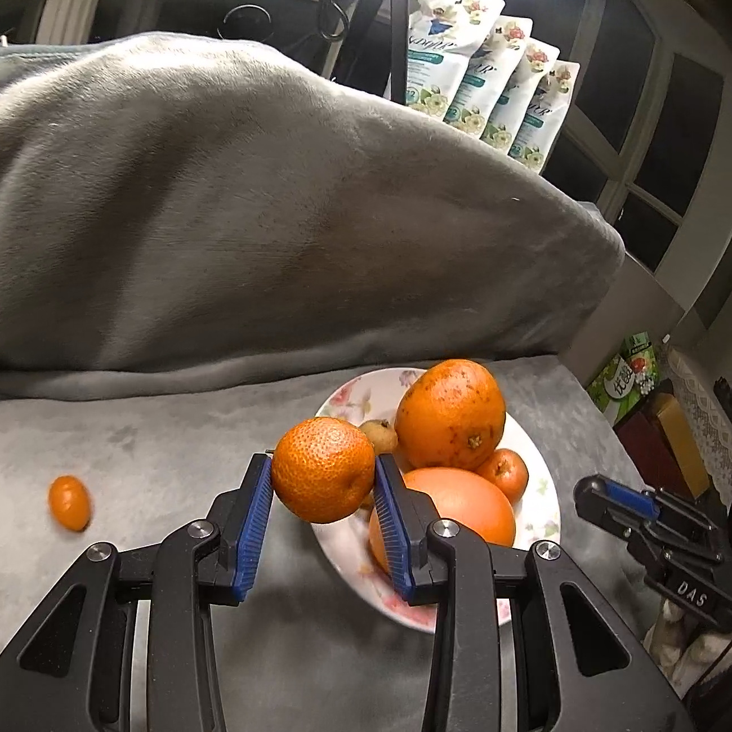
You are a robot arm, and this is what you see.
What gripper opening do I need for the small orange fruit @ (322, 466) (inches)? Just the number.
1.3
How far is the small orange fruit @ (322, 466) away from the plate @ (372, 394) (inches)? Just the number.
5.0
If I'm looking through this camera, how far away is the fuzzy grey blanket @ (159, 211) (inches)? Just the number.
5.7
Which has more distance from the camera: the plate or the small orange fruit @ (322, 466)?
plate
